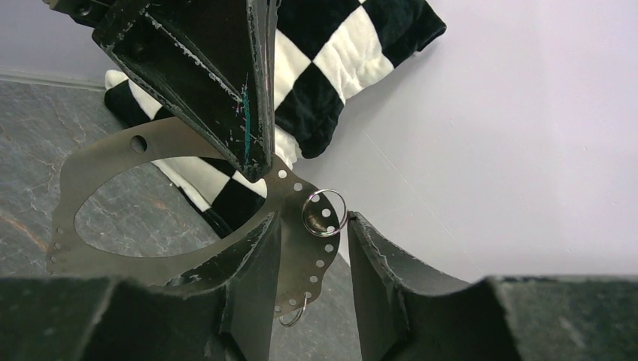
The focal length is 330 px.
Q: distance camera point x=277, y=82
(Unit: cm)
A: The camera is 56.4 centimetres from point x=277, y=82.
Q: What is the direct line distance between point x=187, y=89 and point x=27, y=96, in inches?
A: Straight line: 20.8 inches.
